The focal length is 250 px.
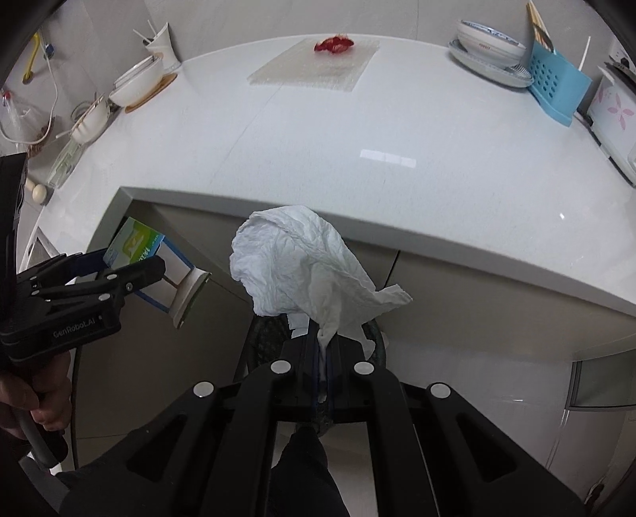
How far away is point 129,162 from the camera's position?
0.291 meters

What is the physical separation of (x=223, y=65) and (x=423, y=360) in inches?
44.74

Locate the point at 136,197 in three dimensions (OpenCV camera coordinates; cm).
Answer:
(-29.1, -9.7, 29.0)

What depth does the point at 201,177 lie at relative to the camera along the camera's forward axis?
23.8cm

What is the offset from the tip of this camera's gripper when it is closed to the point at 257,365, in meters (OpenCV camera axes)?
(-0.140, 0.186, 0.343)

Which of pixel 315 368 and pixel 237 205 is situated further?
pixel 237 205

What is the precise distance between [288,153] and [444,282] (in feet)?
0.809

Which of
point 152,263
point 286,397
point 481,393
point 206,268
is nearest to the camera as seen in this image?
point 286,397

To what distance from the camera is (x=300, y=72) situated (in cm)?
31.3

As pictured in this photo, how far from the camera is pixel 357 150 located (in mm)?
224

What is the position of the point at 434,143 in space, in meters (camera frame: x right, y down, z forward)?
(0.117, -0.123, 0.220)

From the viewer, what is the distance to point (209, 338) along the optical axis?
65.4 cm

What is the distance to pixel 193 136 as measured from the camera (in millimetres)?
278

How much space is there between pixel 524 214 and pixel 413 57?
369mm

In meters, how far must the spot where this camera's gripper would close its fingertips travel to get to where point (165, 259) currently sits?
0.122

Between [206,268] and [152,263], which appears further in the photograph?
[206,268]

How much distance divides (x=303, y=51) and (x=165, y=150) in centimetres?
33.4

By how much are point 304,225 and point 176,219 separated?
1.253ft

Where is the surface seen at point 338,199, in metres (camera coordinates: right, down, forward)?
(0.013, -0.050, 0.203)

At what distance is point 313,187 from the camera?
21.1 cm

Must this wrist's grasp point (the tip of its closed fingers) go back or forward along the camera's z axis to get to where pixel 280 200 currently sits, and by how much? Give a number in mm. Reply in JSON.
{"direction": "forward", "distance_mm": 80}

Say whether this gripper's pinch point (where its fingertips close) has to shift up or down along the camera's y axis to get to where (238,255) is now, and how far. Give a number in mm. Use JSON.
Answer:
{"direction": "up", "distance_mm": 39}

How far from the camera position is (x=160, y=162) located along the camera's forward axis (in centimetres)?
26.7

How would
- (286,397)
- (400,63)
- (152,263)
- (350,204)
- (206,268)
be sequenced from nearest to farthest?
(286,397) → (152,263) → (350,204) → (400,63) → (206,268)

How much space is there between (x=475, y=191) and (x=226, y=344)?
0.822 meters

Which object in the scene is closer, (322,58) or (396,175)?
(396,175)

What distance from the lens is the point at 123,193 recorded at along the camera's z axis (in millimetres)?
280
